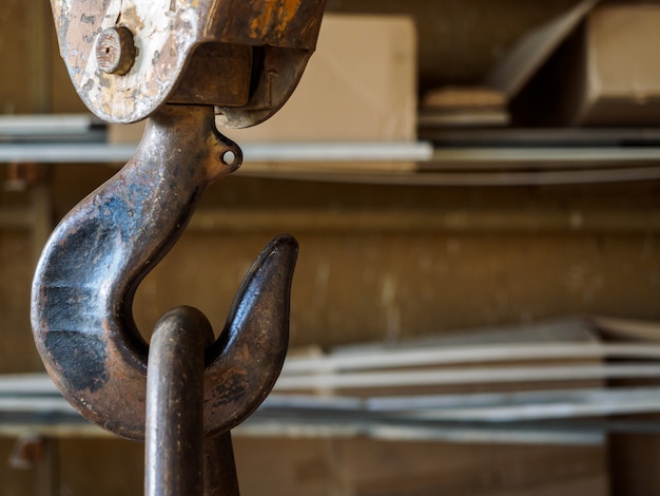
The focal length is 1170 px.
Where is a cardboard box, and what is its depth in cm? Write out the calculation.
Location: (343, 89)
Edges: (111, 141), (414, 61)
Apparent size = sqrt((414 - 111)^2 + (141 - 61)^2) = 313 px
True size: about 56.3 cm
Distance = focal length * true size / apparent size = 1170 * 56.3 / 313 = 210.5 cm
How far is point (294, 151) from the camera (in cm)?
206.7
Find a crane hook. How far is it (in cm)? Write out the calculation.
Location: (119, 266)
Edges: (141, 437), (167, 105)
Apparent size = sqrt((167 - 141)^2 + (437 - 105)^2) = 333 px
True size: about 22.6 cm
Distance = focal length * true size / apparent size = 1170 * 22.6 / 333 = 79.4 cm
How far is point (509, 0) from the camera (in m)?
2.731
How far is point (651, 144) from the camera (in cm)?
222.8
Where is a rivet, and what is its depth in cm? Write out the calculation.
Location: (115, 51)
Edges: (114, 73), (116, 27)
Apparent size = sqrt((116 - 114)^2 + (73 - 27)^2) = 46 px
True size: about 3.0 cm
Distance = focal length * true size / apparent size = 1170 * 3.0 / 46 = 76.3 cm
